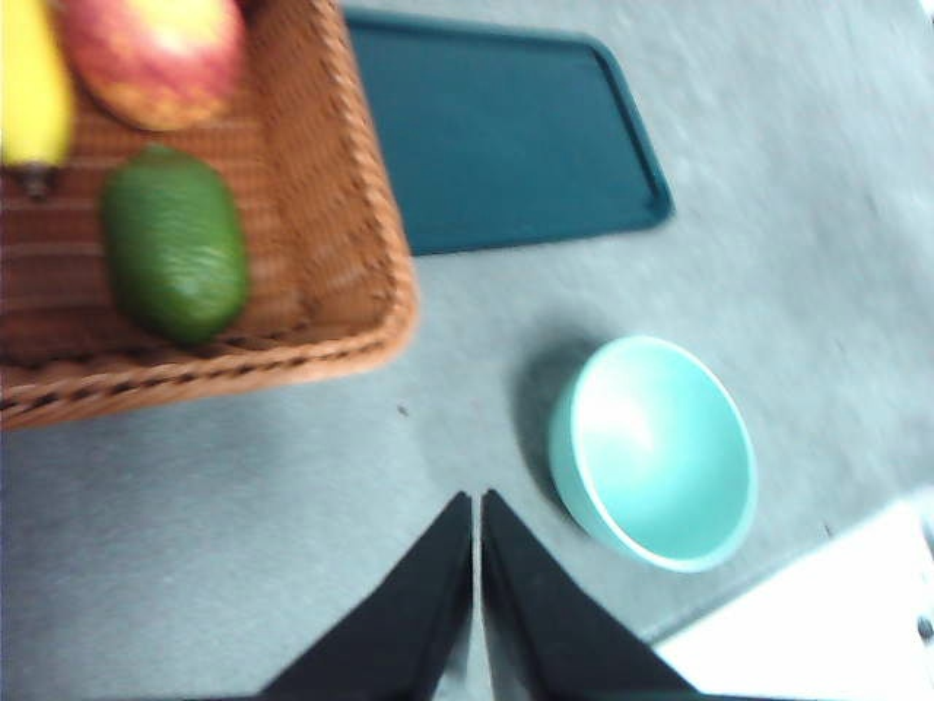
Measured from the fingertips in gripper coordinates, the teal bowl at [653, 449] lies 108 mm right, 130 mm down and 259 mm forward.
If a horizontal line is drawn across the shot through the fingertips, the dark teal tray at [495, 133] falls above it.
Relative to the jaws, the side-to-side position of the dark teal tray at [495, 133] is 11 mm right.
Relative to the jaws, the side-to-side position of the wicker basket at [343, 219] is 64 mm left.
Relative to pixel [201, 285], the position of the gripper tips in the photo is lower.
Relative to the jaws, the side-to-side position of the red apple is 133 mm left.
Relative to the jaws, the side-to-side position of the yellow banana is 175 mm left.
